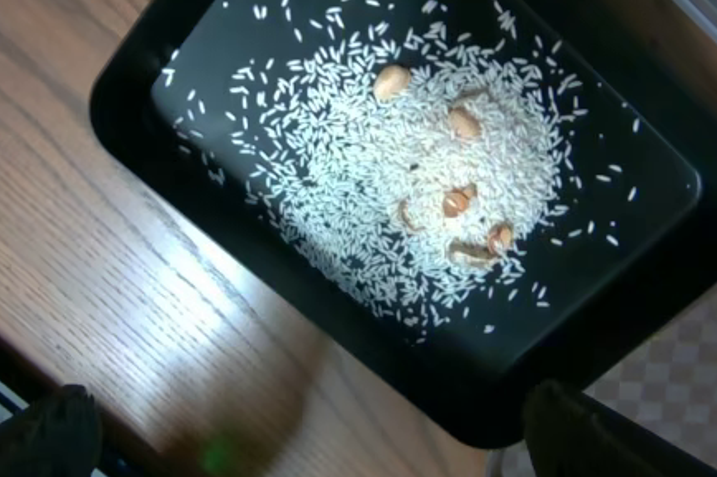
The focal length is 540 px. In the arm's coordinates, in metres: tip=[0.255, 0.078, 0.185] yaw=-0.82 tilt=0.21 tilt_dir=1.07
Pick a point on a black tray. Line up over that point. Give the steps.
Black tray: pixel (704, 218)
Spot straight below the gripper: (329, 194)
Offset right in the image ≈ 0.185 m
Offset up in the image ≈ -0.006 m
Image right, in the arm's axes = (cos(yaw), sin(yaw)) = (cos(-0.82), sin(-0.82)) = (0.682, -0.731)
Image up, in the arm's axes = (-sin(yaw), cos(yaw)) = (0.731, 0.682)
Move = offset right × image right + offset up × image up = 0.185 × (0.682, -0.731) + (-0.006) × (0.731, 0.682) = (0.122, -0.139) m
Target = tip + move = (0.255, 0.078) + (0.122, -0.139) = (0.377, -0.061) m
Distance to move = √(0.122² + (-0.139)²) = 0.185 m
Lined up already (within 0.02 m)? 0.185 ≥ 0.02, so no
